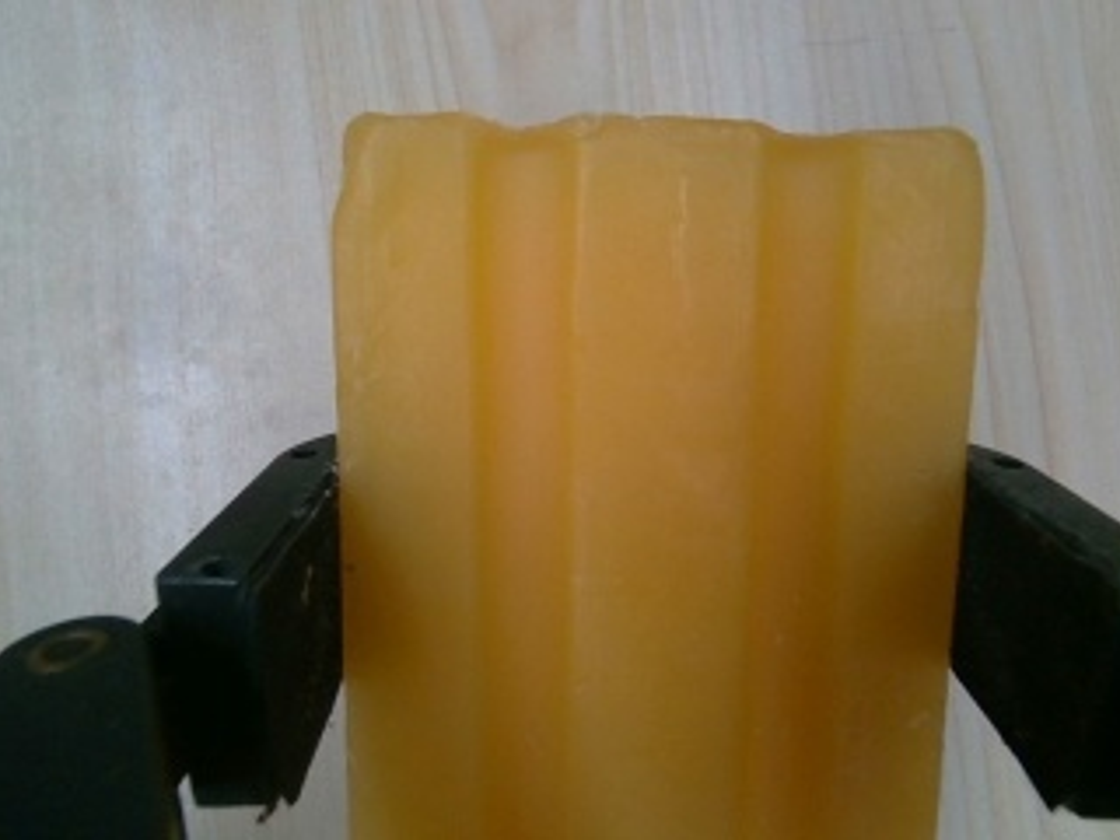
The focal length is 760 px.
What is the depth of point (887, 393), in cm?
7.9
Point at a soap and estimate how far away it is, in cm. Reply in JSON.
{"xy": [656, 309], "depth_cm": 7.6}
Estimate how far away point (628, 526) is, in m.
0.078
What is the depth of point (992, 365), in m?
0.202
